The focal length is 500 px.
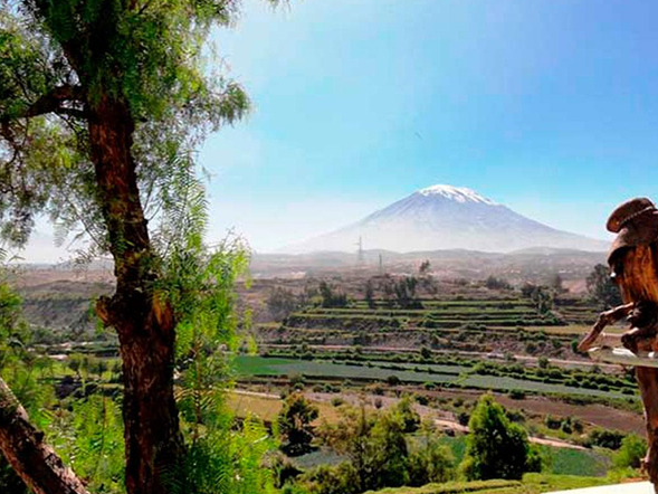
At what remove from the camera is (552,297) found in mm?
67362

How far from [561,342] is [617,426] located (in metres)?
18.3

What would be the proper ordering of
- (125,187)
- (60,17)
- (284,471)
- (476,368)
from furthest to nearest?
(476,368) → (284,471) → (125,187) → (60,17)

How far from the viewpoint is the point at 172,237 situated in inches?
91.5

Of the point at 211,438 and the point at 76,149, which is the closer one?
the point at 211,438

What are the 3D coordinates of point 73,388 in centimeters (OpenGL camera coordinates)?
(-155, -85, -310)

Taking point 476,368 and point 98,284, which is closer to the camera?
point 98,284

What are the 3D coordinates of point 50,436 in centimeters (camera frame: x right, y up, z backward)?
(-143, -97, -265)

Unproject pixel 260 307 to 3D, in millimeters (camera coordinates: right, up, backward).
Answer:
(-379, -340, -2817)

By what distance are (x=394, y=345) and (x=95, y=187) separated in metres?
61.3

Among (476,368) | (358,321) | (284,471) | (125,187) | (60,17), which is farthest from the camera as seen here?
(358,321)

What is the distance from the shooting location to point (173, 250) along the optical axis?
228 cm

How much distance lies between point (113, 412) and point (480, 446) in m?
24.6

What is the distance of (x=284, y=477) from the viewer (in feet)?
86.1

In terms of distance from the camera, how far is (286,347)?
2489 inches

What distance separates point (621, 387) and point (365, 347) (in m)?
28.5

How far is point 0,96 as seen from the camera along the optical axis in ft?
8.09

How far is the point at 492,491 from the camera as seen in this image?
15.7 meters

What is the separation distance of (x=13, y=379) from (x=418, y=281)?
77.1 meters

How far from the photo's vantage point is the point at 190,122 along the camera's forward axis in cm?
302

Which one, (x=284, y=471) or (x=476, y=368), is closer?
(x=284, y=471)

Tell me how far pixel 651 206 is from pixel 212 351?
2.19 meters

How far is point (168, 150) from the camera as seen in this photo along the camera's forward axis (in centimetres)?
268
